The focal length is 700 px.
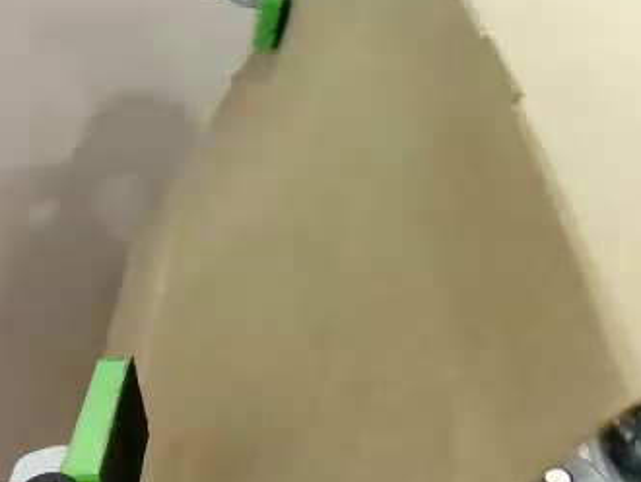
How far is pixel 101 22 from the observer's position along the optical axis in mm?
499

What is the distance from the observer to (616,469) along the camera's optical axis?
0.755 m

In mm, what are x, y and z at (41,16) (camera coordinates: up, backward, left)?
(161, -462, 199)

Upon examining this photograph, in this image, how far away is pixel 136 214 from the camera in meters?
0.400

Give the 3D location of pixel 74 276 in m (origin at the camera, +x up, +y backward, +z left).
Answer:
(-0.020, -0.348, 0.126)

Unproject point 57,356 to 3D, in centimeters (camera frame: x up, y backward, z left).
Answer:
(-5.6, -31.2, 12.2)

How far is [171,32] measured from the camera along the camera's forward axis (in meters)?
0.546

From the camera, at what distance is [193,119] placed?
491 mm

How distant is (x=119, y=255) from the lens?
37.4cm

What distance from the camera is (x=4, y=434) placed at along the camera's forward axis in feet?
0.898

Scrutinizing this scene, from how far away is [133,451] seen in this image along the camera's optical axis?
0.472 feet

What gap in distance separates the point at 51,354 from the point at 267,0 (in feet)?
0.625

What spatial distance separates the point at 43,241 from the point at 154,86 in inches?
7.08

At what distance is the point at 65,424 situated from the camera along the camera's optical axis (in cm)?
29.4
